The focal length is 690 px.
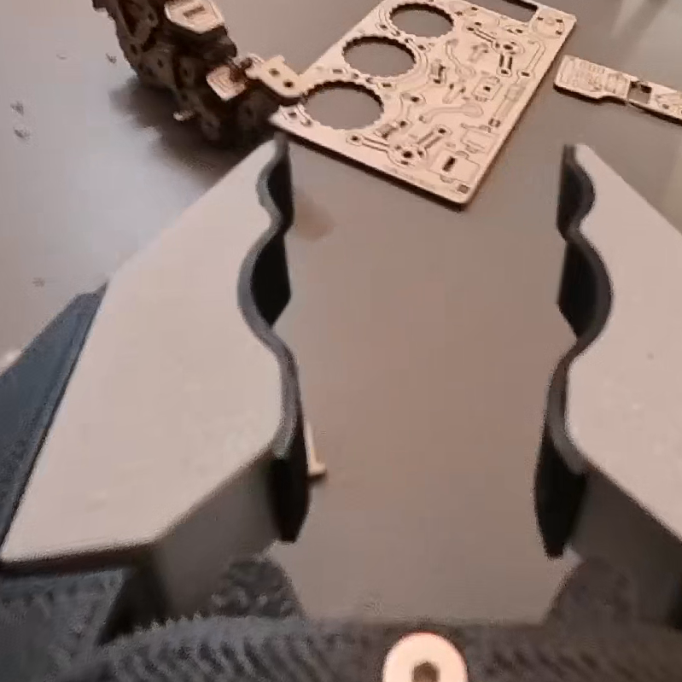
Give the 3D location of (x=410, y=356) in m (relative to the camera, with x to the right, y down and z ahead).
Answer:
(0.023, 0.003, 0.215)

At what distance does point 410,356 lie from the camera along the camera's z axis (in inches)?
8.45

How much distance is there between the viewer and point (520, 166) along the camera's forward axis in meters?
0.264

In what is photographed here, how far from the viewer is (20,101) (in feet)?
0.880

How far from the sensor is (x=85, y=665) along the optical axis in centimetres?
6.0

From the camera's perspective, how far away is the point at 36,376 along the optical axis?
0.285 feet

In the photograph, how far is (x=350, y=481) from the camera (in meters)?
0.193

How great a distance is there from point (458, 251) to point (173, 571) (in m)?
0.185

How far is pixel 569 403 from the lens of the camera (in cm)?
7.7

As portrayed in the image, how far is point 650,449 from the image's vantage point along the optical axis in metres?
0.071

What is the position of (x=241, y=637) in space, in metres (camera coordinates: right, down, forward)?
(-0.007, 0.021, 0.059)
